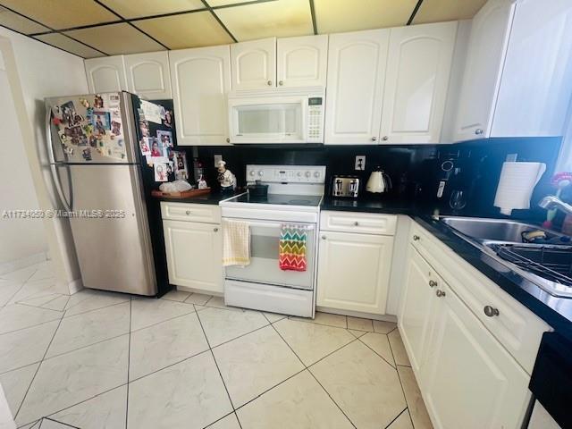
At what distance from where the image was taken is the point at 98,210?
1814mm

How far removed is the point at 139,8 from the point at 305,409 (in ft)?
7.95

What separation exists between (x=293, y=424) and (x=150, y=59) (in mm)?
2696

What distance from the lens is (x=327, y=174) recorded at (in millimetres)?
1999

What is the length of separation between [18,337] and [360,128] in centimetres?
281

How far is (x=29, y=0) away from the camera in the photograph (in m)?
1.30

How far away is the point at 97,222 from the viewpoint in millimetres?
1852

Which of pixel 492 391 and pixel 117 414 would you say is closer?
pixel 492 391

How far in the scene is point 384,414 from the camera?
3.68 feet

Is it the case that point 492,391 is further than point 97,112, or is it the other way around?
point 97,112

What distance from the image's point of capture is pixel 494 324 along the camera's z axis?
0.67 meters

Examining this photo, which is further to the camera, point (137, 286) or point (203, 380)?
point (137, 286)

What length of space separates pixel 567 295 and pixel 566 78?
1111mm

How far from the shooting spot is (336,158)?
1978mm

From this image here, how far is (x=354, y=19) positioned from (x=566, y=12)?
98 cm

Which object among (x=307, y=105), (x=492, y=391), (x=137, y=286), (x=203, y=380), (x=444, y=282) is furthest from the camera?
(x=137, y=286)

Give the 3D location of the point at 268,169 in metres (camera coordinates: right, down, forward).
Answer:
(-0.16, -0.41, 2.10)

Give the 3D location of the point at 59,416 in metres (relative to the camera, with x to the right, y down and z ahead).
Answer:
(-1.09, 0.97, 1.10)

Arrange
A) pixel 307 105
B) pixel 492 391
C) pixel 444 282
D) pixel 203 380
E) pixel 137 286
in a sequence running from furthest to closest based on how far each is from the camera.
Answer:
pixel 137 286 > pixel 307 105 > pixel 203 380 > pixel 444 282 > pixel 492 391

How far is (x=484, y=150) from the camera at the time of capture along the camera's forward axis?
156 cm

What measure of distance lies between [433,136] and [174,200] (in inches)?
77.9

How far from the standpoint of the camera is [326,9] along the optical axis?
1367 millimetres

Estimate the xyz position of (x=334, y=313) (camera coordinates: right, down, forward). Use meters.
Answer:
(0.39, 0.79, 1.83)
